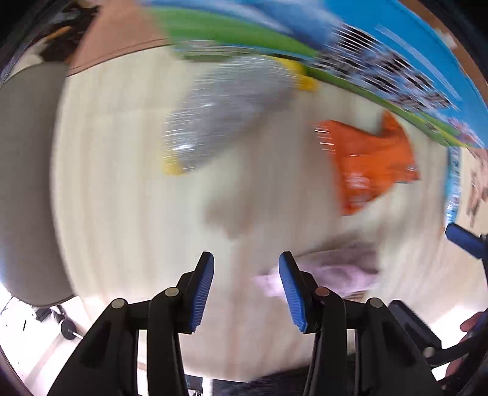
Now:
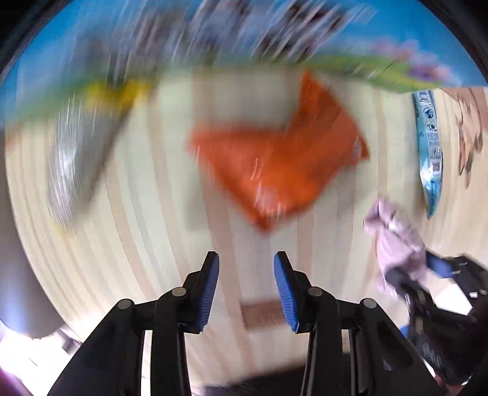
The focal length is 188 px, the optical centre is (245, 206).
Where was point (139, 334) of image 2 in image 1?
on the gripper
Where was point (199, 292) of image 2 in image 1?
on the gripper
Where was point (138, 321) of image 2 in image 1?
on the gripper
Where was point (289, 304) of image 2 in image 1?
on the gripper
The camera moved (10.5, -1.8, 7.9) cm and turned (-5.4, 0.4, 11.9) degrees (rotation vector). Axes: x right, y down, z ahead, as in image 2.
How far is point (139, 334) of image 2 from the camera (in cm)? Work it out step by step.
Same point in image 1: it moves with the camera, so can't triangulate
Depth ≈ 5.5 cm
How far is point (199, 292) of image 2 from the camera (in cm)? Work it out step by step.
Same point in image 1: it moves with the camera, so can't triangulate
Depth ≈ 7.9 cm
